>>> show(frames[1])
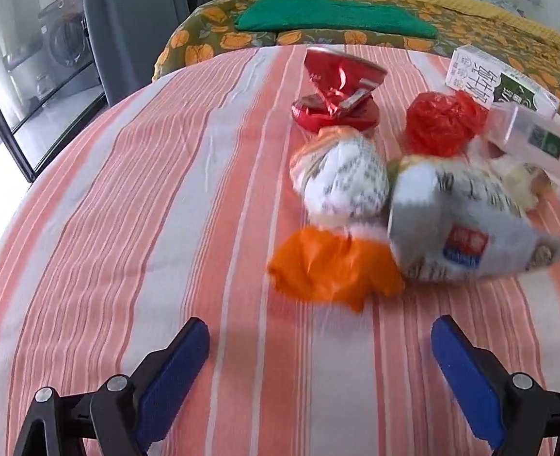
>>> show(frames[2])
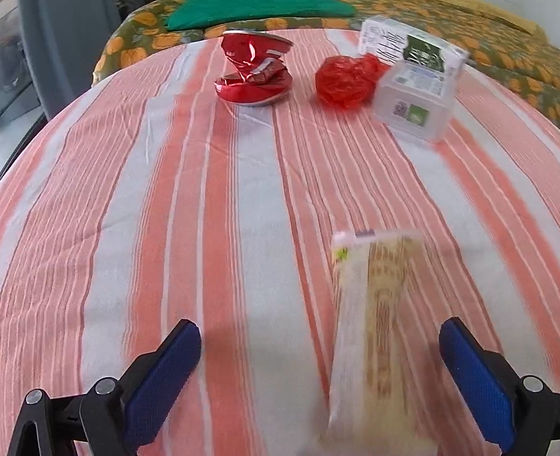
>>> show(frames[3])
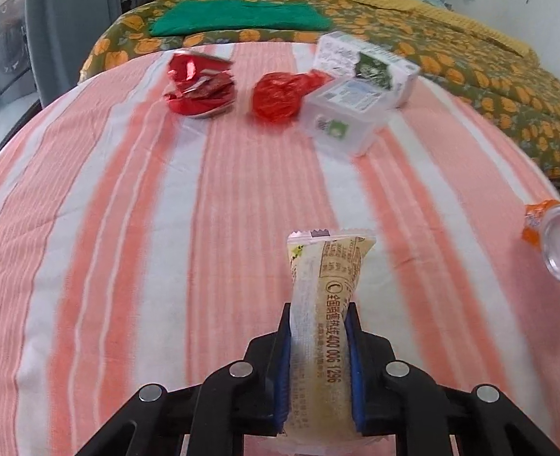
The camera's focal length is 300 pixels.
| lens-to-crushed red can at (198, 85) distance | 199 mm |
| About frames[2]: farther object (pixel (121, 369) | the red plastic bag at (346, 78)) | the red plastic bag at (346, 78) |
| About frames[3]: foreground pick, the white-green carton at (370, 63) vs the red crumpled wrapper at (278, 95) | the red crumpled wrapper |
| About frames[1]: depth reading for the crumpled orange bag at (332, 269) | 106 mm |
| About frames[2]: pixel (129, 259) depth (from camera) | 138 mm |
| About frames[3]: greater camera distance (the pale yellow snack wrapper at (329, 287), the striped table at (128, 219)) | the striped table |
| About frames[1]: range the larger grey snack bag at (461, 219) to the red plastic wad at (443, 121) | 102 mm |
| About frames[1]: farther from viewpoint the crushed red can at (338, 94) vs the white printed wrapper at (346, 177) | the crushed red can |
